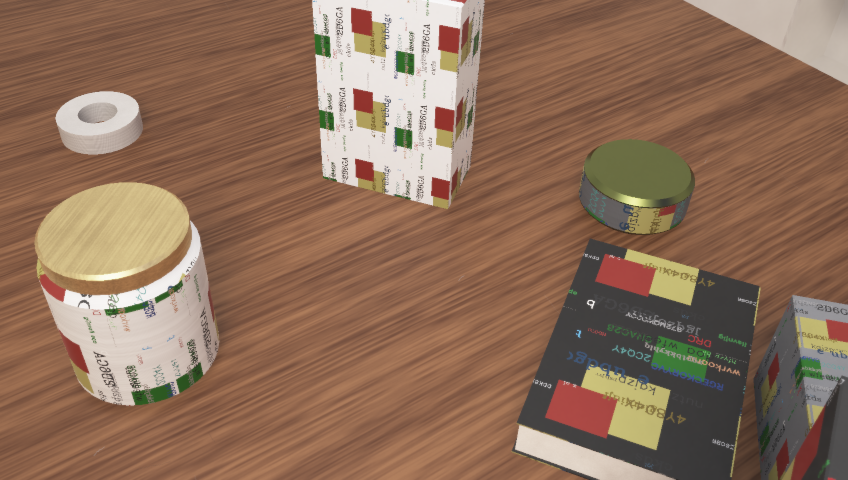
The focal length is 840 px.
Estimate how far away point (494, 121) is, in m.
0.750
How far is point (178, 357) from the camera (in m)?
0.491
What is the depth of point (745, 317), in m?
0.540
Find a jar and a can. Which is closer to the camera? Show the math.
Jar: pixel (128, 292), depth ≈ 44.8 cm
Can: pixel (636, 187), depth ≈ 62.7 cm
Comparison: 44.8 < 62.7
Closer to the camera: jar
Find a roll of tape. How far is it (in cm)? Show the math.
Location: (99, 110)
Endpoints: (60, 132), (139, 112)
Size in the image = sqrt((139 - 60)^2 + (132 - 112)^2) = 81 px
Real size ≈ 6.5 cm
Depth = focal length * real size / size in the image = 840 * 6.5 / 81 = 67.4 cm
